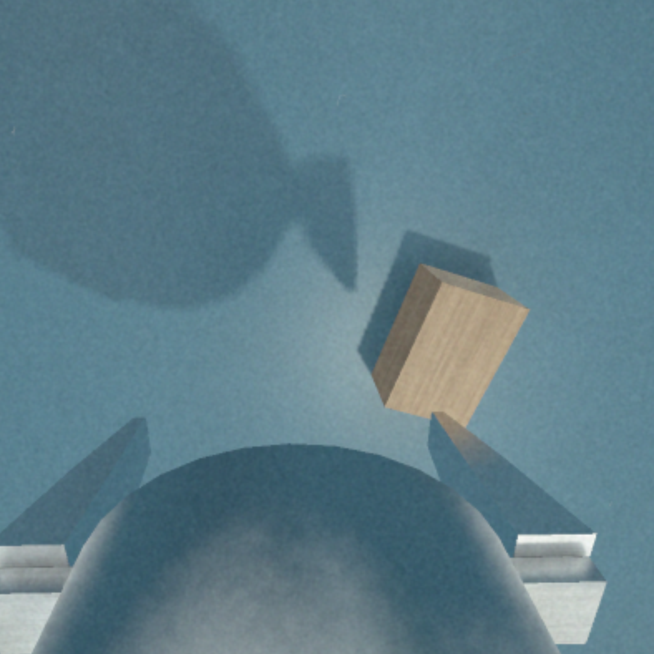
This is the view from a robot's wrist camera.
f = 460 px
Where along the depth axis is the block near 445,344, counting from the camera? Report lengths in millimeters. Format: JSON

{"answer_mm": 163}

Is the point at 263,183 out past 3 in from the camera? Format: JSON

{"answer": true}

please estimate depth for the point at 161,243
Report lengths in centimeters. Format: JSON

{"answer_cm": 16.0}

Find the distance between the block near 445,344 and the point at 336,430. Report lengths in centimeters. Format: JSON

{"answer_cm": 6.6}

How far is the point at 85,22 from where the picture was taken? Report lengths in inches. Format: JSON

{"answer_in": 5.1}

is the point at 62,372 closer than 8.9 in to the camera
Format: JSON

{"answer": true}

